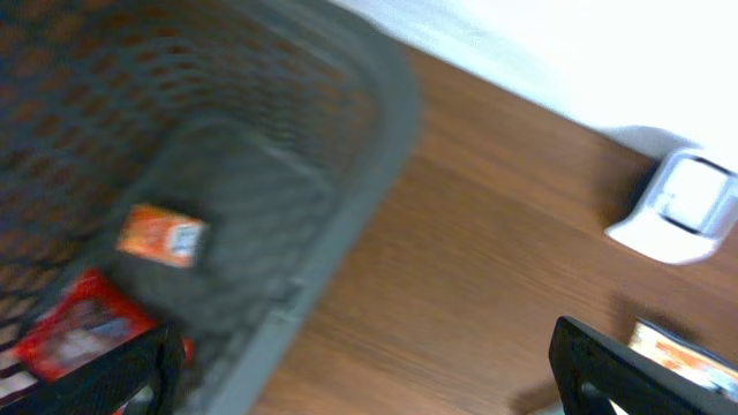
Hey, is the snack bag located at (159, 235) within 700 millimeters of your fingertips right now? yep
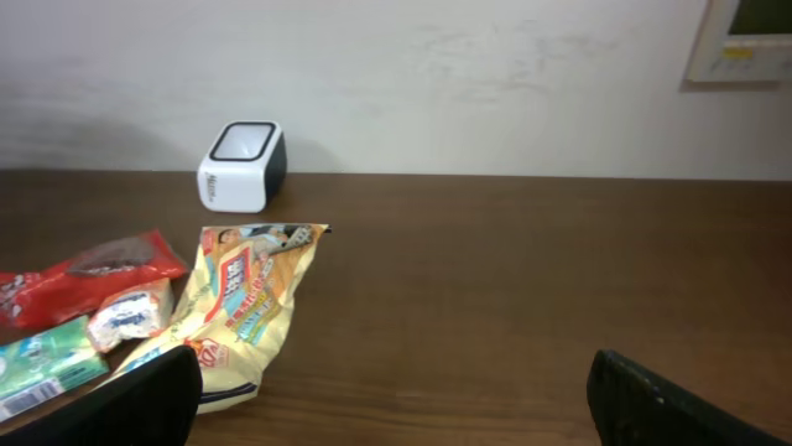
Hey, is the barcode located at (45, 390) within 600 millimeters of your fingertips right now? yep
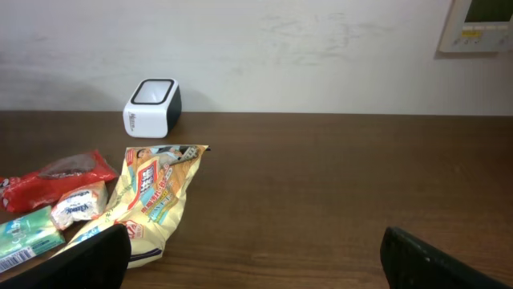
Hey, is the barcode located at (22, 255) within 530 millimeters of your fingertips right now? yep
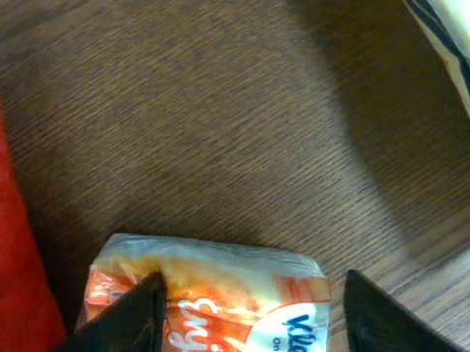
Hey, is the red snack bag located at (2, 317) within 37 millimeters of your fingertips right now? nope
